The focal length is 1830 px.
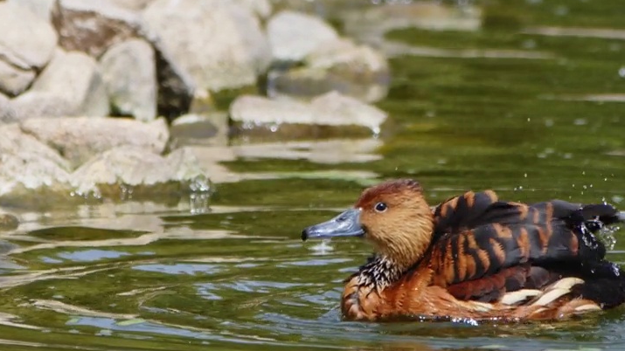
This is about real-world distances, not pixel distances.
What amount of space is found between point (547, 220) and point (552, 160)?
11.4 feet

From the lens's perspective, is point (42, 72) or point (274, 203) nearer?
point (274, 203)

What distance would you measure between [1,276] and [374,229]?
182 centimetres

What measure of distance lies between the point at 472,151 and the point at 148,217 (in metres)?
2.59

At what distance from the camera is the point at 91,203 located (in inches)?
418

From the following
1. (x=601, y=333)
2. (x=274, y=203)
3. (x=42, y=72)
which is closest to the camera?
(x=601, y=333)

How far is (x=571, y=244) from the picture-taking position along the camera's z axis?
26.1 ft

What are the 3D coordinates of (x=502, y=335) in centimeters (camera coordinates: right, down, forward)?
(80, 67, 770)

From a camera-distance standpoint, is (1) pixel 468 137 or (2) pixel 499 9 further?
(2) pixel 499 9

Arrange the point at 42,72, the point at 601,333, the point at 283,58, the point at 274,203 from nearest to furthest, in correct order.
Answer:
the point at 601,333 < the point at 274,203 < the point at 42,72 < the point at 283,58

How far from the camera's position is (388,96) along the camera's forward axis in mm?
13918

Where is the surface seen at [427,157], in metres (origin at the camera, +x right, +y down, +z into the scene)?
(0.74, -0.12, 11.77)

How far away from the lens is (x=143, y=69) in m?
12.6

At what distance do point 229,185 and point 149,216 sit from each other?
866 millimetres

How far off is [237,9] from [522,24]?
3236 mm

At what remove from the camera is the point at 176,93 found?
42.8ft

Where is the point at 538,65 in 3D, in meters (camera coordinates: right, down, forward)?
(1.83, -0.89, 14.86)

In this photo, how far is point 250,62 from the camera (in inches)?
568

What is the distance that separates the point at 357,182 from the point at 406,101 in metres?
2.84

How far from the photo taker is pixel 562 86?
14021mm

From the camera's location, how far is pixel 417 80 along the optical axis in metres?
14.5

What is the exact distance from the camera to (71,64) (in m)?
12.4
